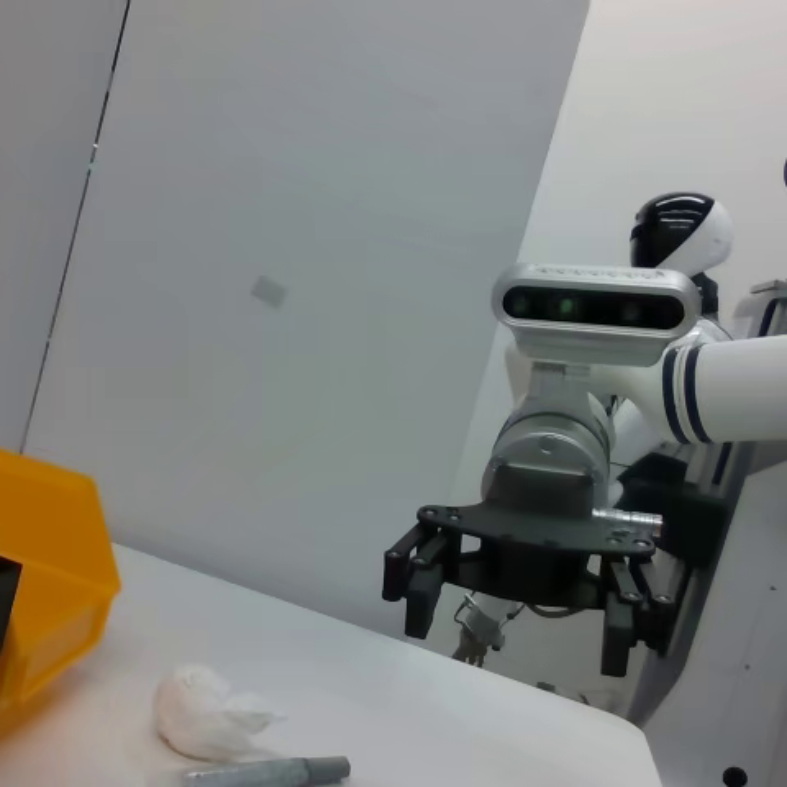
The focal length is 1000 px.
> the paper ball how wide
6.6 cm
> Please tell me the depth of the paper ball as seen from the camera.
59.0 cm
